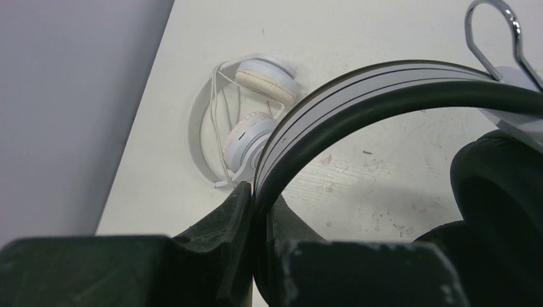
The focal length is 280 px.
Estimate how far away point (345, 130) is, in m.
0.086
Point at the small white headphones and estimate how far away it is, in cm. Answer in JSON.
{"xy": [262, 73], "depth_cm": 35.7}
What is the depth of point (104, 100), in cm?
46.4
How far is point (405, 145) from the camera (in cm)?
36.7
